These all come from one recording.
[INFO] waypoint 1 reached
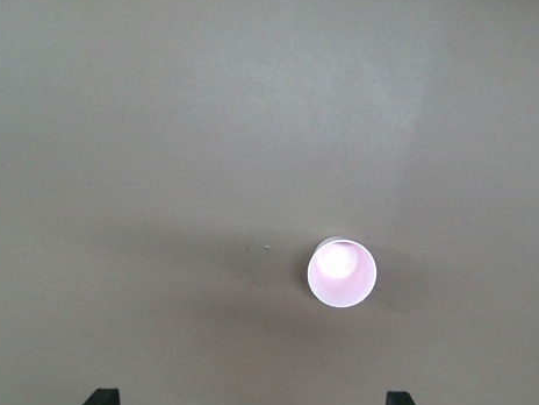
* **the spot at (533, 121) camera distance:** 21.4 inches
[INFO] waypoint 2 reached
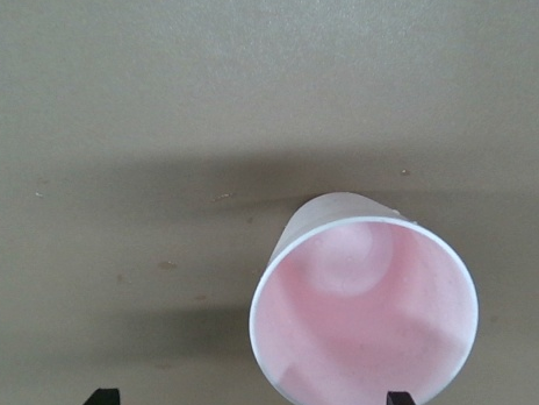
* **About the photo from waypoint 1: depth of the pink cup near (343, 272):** 22.7 inches
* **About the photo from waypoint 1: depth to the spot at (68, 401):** 24.3 inches
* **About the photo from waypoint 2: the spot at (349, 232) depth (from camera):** 8.9 inches
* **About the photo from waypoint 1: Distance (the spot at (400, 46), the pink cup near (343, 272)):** 11.2 inches
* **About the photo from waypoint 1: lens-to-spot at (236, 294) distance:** 23.1 inches
